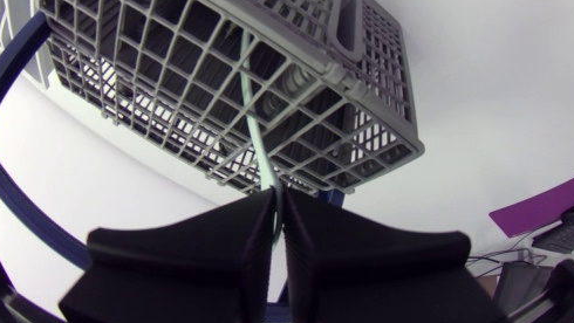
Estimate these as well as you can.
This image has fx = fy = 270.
Point column 197, row 80 has a depth from the camera of 0.111 metres.
Point column 429, row 76 has a depth from the camera of 0.210 metres.
Point column 445, row 212 has a depth from the camera of 0.436 metres.
Point column 107, row 138 has a depth from the camera of 0.554 metres.
Point column 446, row 115 has a depth from the camera of 0.243 metres.
Point column 457, row 54 has a depth from the camera of 0.180 metres.
Point column 89, row 165 has a depth from the camera of 0.542 metres.
Point column 429, row 76 and point column 445, row 212 sit about 0.335 metres from each other.
